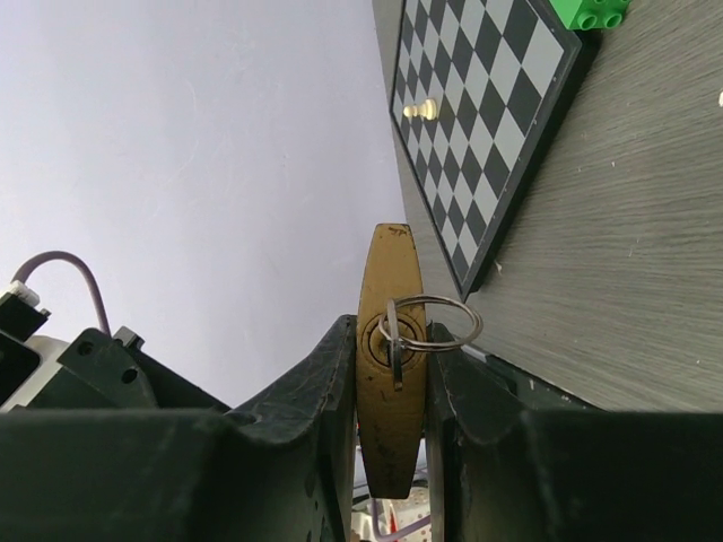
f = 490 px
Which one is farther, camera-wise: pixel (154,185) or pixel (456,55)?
pixel (154,185)
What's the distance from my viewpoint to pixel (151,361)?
around 10.4 inches
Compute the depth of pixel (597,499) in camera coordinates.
around 1.2 inches
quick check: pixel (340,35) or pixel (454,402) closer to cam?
pixel (454,402)
